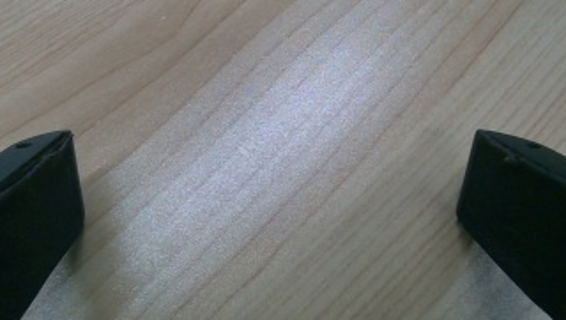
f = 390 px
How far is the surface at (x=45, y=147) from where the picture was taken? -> 6.9 centimetres
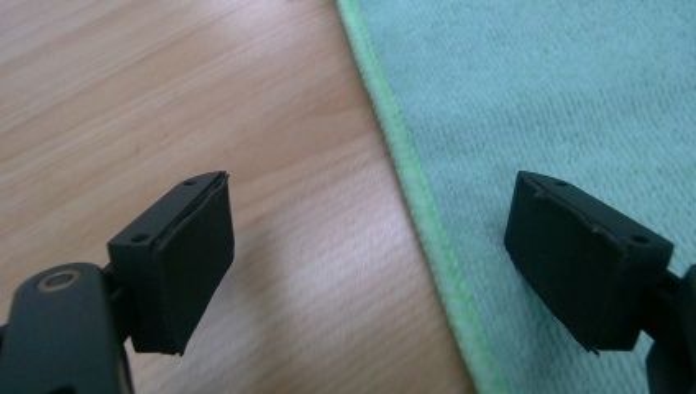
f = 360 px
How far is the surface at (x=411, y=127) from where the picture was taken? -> 12.1 centimetres
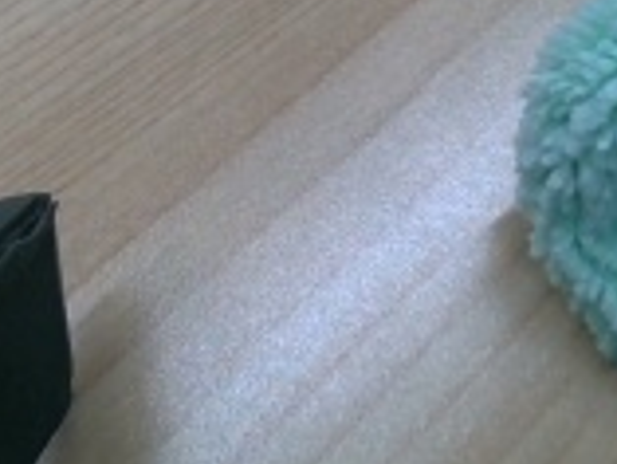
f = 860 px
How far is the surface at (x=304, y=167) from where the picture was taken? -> 11.5 centimetres
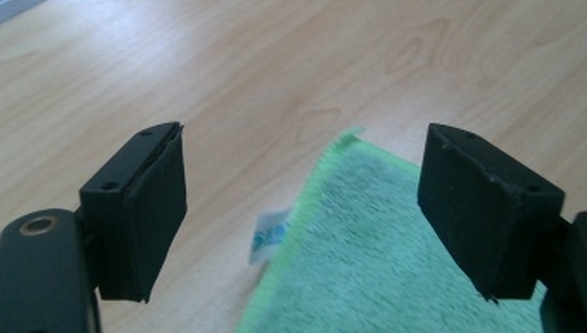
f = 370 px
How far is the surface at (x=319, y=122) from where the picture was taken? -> 19.6 centimetres
